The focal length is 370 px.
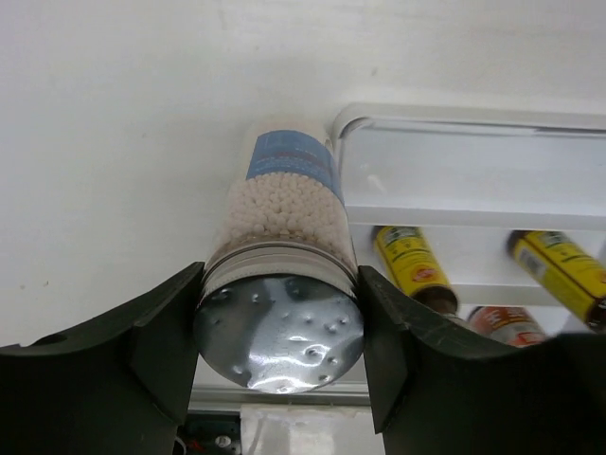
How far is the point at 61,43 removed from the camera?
0.905ft

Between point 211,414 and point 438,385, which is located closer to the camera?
point 438,385

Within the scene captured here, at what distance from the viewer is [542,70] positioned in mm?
282

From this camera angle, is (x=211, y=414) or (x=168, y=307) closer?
(x=168, y=307)

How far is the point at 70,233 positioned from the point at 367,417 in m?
0.398

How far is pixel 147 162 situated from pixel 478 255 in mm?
313

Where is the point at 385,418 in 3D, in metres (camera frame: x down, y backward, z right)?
(0.051, -0.101, 0.025)

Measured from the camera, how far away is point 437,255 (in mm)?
350

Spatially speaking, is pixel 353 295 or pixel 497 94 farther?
pixel 497 94

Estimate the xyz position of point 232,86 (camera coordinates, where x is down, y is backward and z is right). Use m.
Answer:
(-0.113, -0.289, -0.049)

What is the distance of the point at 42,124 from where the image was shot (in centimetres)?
30.4

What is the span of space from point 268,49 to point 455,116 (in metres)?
0.153

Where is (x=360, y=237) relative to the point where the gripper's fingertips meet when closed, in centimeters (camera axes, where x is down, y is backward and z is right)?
(-1.1, -19.1, 6.4)

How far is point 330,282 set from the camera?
11.6cm

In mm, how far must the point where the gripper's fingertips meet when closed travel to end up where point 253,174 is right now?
50

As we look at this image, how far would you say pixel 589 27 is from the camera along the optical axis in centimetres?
26.8

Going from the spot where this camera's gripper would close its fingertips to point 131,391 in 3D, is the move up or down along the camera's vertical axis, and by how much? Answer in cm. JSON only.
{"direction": "down", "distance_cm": 1.9}

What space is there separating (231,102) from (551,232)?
0.287 metres

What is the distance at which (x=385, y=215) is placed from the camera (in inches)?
12.67

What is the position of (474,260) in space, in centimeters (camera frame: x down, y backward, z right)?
(2.8, -35.3, 17.1)

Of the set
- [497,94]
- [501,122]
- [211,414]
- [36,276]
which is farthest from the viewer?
[211,414]

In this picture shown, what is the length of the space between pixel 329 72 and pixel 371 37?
3.9 cm

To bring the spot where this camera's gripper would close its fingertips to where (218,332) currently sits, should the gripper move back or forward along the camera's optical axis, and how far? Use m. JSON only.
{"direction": "back", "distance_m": 0.028}

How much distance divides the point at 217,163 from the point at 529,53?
25.8 centimetres

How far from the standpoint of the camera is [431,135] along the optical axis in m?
0.298

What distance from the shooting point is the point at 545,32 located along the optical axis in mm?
270

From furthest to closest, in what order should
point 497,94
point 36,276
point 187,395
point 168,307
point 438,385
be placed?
point 36,276 → point 497,94 → point 187,395 → point 168,307 → point 438,385
